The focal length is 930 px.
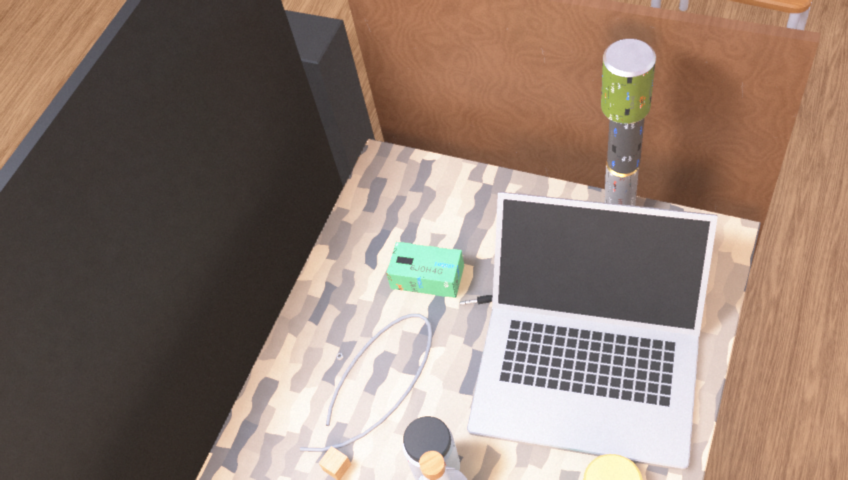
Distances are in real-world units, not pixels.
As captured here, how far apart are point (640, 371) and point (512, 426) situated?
0.22 meters

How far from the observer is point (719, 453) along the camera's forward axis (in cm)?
231.0

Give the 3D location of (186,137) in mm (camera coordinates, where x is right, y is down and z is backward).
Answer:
(-359, -155, -1411)

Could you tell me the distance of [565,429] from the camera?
1422 mm

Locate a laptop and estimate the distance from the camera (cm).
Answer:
(594,328), 151.0 cm

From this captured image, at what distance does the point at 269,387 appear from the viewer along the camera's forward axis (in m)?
1.54

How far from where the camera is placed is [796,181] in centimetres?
272.4

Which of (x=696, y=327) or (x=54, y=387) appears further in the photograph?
(x=696, y=327)

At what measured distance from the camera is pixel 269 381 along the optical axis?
5.072 feet

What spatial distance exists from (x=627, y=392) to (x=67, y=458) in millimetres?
829

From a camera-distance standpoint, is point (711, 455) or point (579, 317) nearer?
point (579, 317)

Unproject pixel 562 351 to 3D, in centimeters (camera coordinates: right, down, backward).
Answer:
(22.1, 17.8, -149.4)

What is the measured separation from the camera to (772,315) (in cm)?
249.8

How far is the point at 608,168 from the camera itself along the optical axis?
153.6 centimetres

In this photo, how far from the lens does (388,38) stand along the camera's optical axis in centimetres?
165.5

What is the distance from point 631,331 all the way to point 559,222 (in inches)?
8.44

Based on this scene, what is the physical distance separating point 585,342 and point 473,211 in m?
0.33

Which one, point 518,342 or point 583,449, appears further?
point 518,342

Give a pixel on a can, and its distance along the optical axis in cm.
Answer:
(625, 146), 145.8 cm
